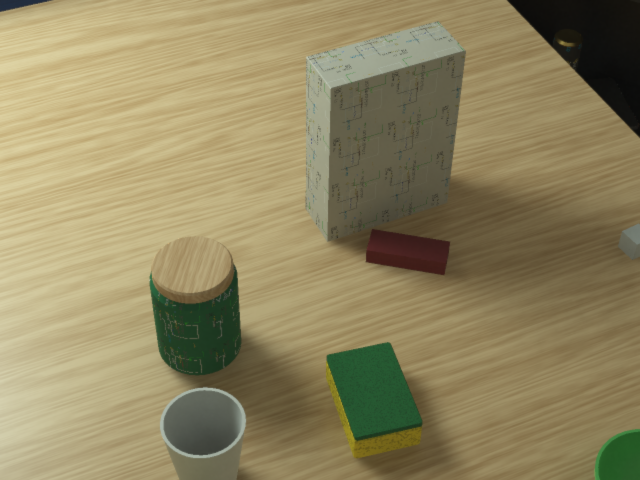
Straight-line distance, the cup seen at (204, 434) to pixel (379, 443)? Use a full sentence. A straight line from the cup seen at (204, 434) to pixel (379, 443) would be 169 millimetres long.
Depth of the cup seen at (204, 434) from the viewer? Use a full sentence. The z-distance from the camera to the cup seen at (204, 434) is 1097 millimetres.
which one closer to camera, the sponge seen at (373, 400) or the block seen at (631, 241)? Use a full sentence. In the depth comparison of the sponge seen at (373, 400) and the block seen at (631, 241), the closer one is the sponge.
How far is pixel (630, 432) from where the picture was taken? Use a full sentence. The distance from the camera to pixel (630, 432) comes out to 1089 millimetres.
